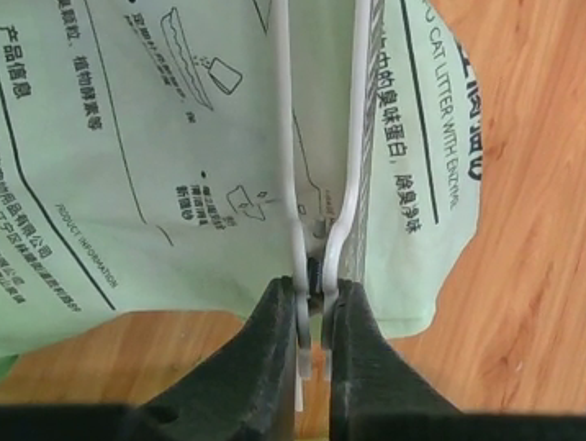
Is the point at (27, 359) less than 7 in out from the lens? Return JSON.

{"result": false}

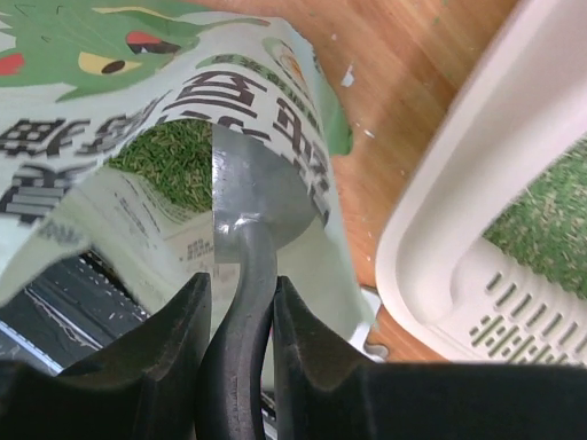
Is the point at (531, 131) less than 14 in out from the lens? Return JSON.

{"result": true}

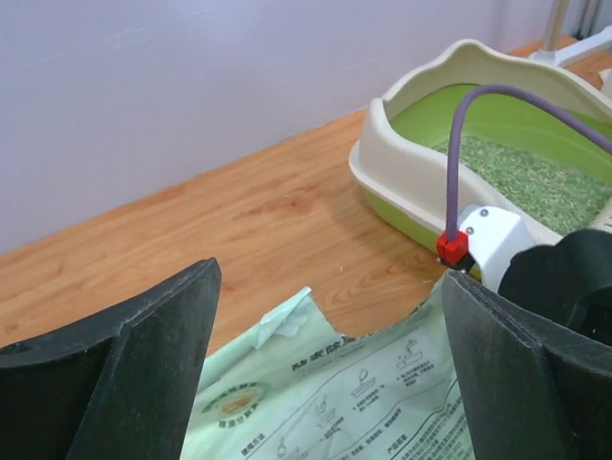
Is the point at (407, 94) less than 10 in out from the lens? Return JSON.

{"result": false}

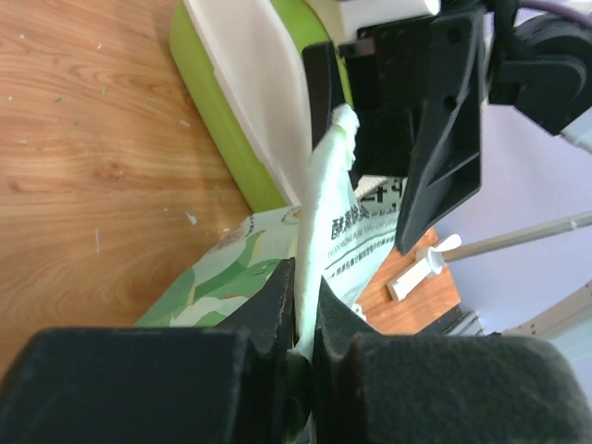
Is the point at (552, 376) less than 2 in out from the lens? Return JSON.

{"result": true}

